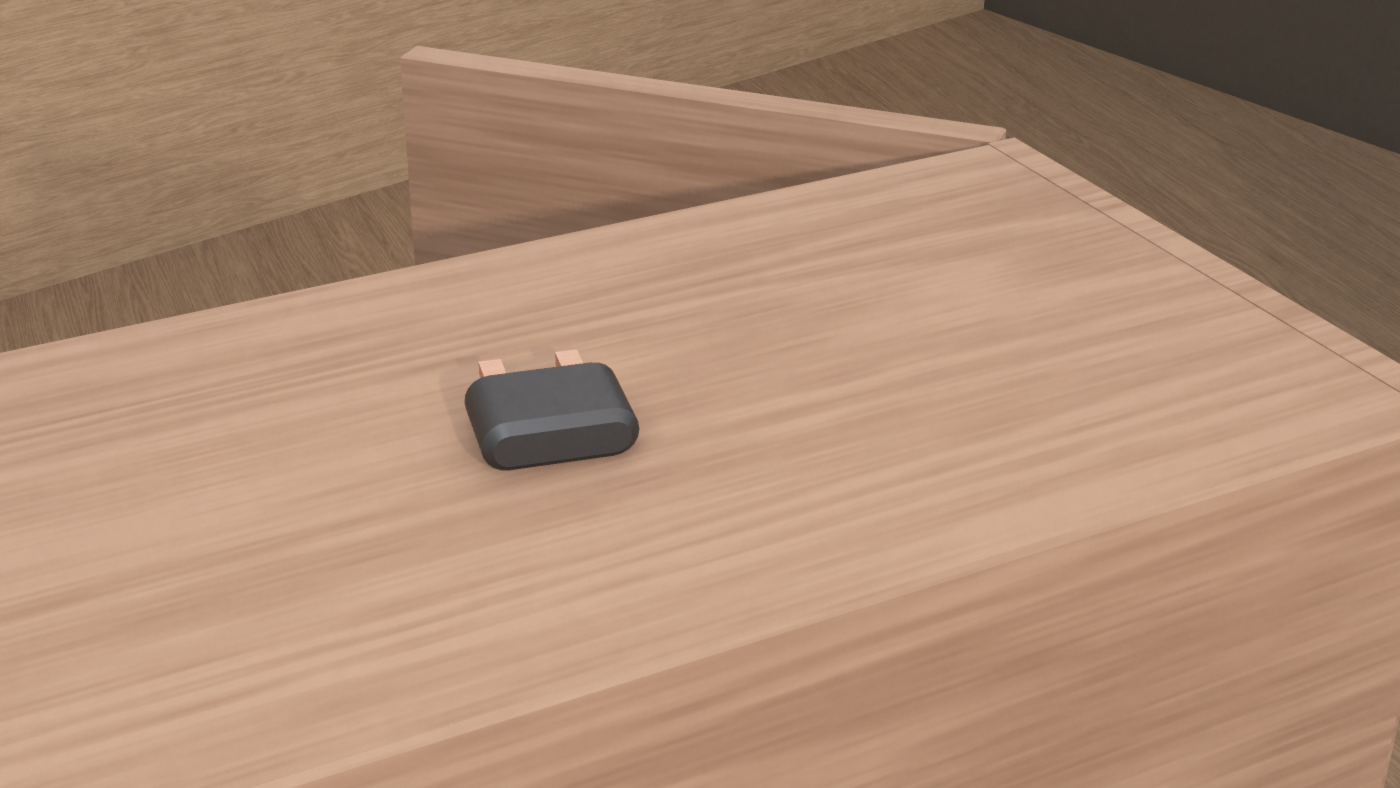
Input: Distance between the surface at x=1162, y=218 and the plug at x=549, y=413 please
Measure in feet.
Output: 11
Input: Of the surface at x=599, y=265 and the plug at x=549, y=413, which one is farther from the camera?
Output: surface at x=599, y=265
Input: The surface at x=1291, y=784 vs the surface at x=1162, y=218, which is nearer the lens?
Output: surface at x=1291, y=784
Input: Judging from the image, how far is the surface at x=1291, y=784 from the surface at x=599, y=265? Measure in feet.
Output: 1
